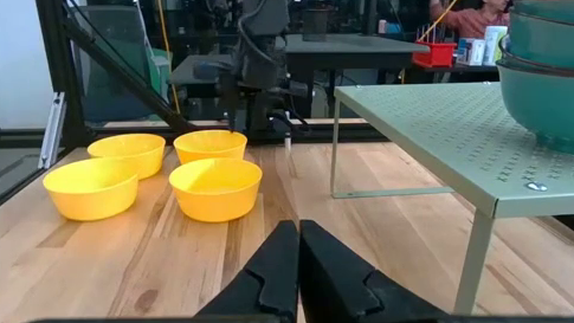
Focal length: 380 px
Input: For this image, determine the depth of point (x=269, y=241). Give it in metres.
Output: The depth is 0.088 metres.
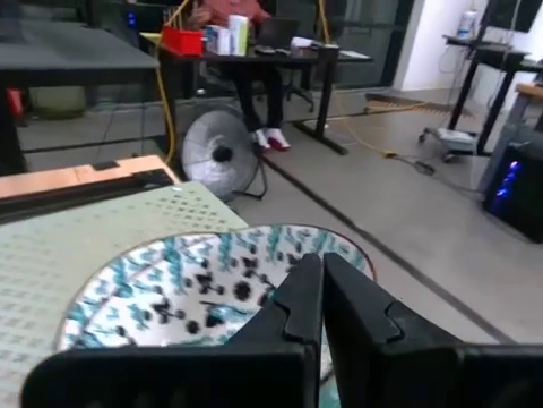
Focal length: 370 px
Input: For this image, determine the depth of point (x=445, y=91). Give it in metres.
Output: The depth is 4.958 metres.
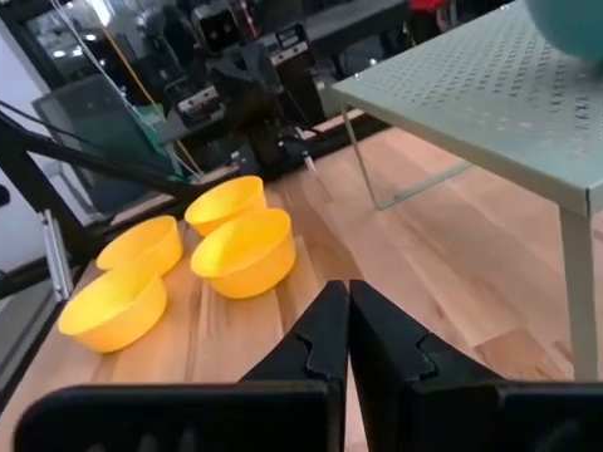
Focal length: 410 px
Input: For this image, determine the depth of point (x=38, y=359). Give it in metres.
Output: The depth is 0.491 metres.
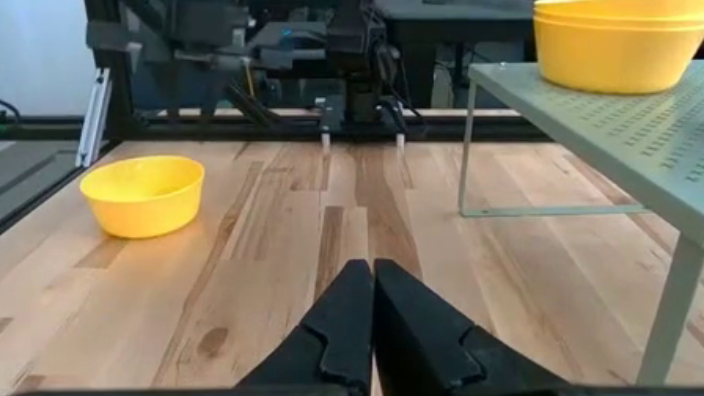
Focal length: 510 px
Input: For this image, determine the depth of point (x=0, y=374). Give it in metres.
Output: The depth is 0.314 metres.
